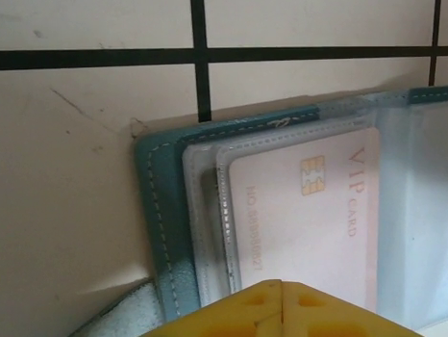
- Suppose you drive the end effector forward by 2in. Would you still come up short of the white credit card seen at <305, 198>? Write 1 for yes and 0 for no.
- 0
